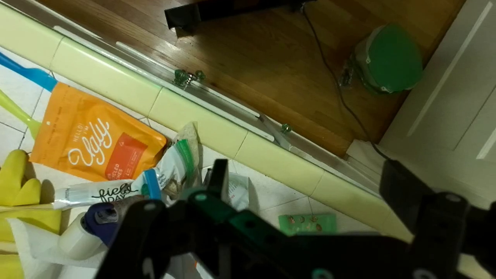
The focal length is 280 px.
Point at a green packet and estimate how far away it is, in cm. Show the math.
Position in the image: (307, 223)
Opposite edges: (279, 226), (336, 222)
Size in pixels = √((336 - 279)² + (226 - 222)²) = 57 px
Real size ≈ 10.3 cm
Depth = focal length · real size / size in pixels = 280 · 10.3 / 57 = 50.6 cm
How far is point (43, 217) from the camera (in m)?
0.443
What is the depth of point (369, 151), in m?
1.345
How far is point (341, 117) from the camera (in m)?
1.460
